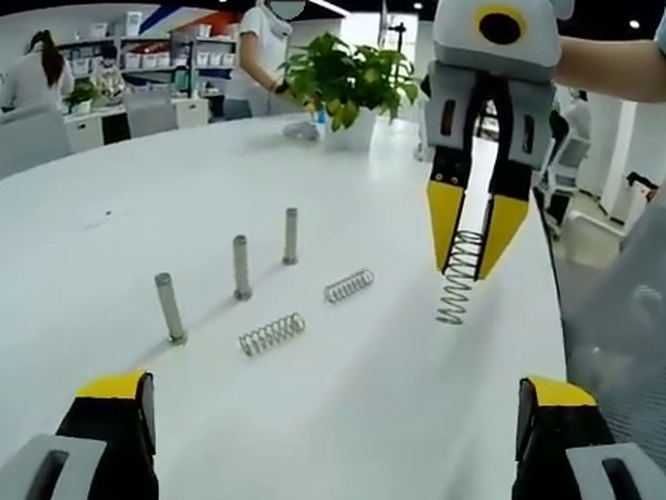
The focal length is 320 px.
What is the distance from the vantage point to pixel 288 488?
13.3 cm

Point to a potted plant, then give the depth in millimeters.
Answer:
(350,80), 723 millimeters

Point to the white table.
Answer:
[23, 252]

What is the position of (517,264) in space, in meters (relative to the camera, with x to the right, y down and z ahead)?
(0.242, 0.021, 0.366)

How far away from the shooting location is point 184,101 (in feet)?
8.900

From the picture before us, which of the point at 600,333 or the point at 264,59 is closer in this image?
the point at 600,333

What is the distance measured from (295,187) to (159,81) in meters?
5.811

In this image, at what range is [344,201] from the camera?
19.65 inches

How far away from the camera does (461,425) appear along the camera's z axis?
0.566ft

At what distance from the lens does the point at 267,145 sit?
0.821m

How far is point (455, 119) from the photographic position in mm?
162

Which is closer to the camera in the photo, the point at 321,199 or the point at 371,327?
the point at 371,327

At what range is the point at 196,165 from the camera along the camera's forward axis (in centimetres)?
62.3

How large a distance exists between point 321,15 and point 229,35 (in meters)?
1.903

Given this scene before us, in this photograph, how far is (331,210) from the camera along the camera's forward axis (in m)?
0.461

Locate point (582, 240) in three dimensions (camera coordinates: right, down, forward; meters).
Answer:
(2.443, -0.061, 2.386)

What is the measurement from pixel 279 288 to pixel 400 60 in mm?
696

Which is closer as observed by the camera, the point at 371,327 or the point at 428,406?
the point at 428,406

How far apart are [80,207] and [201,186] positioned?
22.6cm
